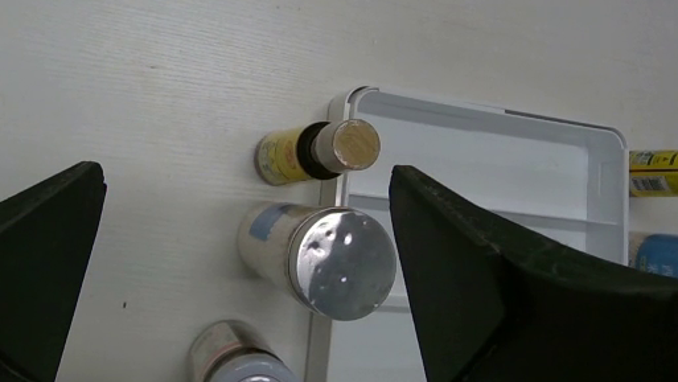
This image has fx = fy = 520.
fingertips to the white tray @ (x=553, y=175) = 42.9cm
